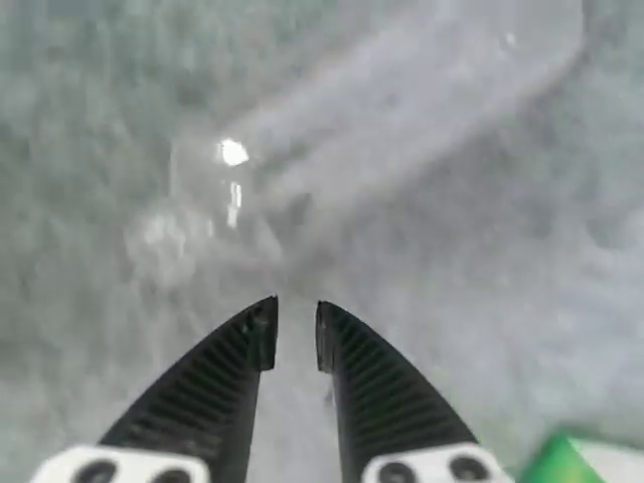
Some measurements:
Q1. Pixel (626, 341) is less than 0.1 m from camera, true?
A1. No

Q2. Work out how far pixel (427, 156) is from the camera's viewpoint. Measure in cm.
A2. Roughly 15.1 cm

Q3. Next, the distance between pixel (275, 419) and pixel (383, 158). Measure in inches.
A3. Roughly 4.2 in

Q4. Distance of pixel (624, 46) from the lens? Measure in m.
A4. Roughly 0.153 m

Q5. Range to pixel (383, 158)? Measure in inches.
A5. Roughly 5.8 in

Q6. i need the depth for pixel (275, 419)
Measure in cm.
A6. Roughly 17.6 cm

